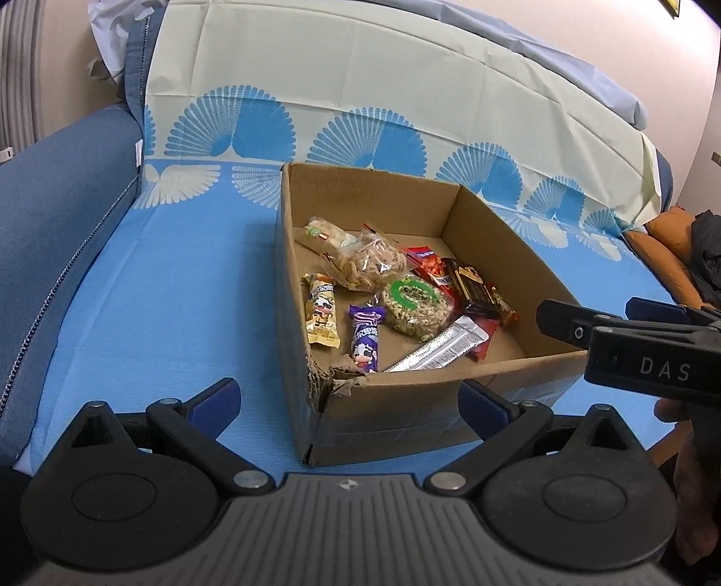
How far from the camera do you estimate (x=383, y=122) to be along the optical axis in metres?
0.655

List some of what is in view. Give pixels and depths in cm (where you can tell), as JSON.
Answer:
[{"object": "cardboard box", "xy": [491, 235], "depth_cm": 43.5}, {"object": "blue sofa", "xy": [54, 189]}, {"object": "blue tablecloth", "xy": [158, 293], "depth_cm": 37.1}]

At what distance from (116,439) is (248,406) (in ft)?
0.794

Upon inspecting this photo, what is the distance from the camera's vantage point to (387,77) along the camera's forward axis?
0.603 metres

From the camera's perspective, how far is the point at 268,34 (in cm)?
50.2

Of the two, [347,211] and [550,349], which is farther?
[347,211]

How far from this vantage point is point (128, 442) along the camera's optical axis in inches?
2.53

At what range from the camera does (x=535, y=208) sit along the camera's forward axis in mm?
843

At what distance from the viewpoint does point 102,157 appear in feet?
1.257

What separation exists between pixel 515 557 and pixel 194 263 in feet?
1.539

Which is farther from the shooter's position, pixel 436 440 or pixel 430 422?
pixel 436 440

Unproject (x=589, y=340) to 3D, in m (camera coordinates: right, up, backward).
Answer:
(0.107, -0.017, -0.122)

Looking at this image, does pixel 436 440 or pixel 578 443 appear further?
pixel 436 440

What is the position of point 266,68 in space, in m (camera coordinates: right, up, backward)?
(-0.171, 0.468, -0.541)

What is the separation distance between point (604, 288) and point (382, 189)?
0.593 meters

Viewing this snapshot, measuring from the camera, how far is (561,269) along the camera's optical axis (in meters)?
0.638

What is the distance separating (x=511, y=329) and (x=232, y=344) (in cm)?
33.8

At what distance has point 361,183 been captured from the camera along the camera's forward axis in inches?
18.12
